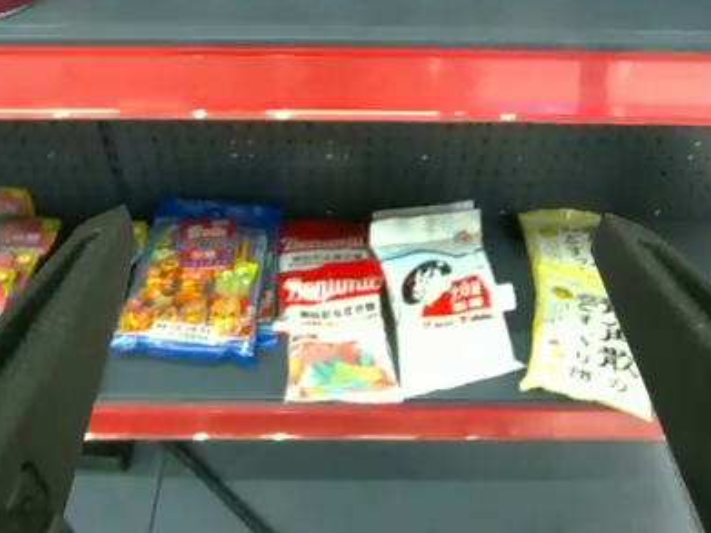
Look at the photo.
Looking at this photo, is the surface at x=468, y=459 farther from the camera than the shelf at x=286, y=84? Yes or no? Yes.
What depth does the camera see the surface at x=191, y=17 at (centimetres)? 35.1 centimetres.
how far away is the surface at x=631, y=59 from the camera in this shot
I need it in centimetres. 34.5 centimetres.
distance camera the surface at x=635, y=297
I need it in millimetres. 114 millimetres.
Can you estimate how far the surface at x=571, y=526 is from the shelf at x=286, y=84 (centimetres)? 89.7 centimetres.
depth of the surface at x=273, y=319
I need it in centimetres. 69.2 centimetres.
